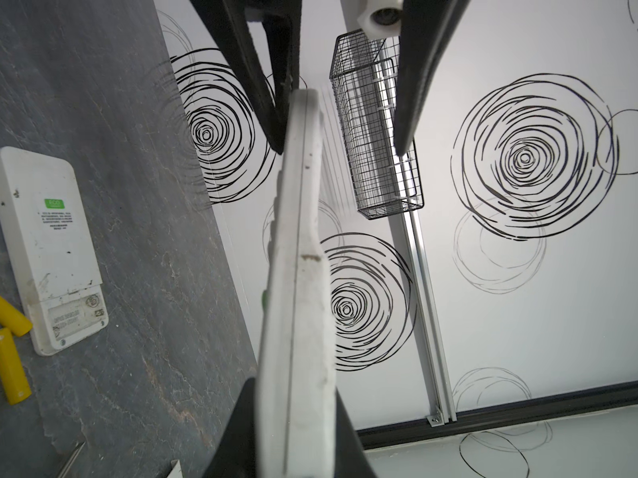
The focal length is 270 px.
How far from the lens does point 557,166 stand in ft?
2.07

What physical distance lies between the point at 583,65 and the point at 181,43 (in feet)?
2.72

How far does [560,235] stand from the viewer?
0.65 meters

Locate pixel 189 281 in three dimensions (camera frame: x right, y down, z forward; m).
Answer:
(-0.201, 0.062, 0.393)

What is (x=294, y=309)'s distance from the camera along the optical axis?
0.07 metres

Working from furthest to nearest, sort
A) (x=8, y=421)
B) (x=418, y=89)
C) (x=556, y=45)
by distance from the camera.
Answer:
1. (x=556, y=45)
2. (x=8, y=421)
3. (x=418, y=89)

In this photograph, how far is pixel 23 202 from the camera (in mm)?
160

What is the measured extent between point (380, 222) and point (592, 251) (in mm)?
459

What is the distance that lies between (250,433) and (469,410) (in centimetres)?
83.2

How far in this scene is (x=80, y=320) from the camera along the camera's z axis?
0.619 ft

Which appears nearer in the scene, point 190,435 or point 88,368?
point 88,368

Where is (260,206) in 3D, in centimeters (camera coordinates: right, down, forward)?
(-14.0, -7.2, 61.9)

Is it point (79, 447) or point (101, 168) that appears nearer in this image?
point (79, 447)

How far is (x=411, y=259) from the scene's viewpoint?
634mm

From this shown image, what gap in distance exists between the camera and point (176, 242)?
1.241ft

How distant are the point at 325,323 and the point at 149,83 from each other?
1.672ft

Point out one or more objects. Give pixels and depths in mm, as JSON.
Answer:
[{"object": "held remote", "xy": [298, 247], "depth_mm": 79}]

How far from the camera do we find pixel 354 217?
637 millimetres
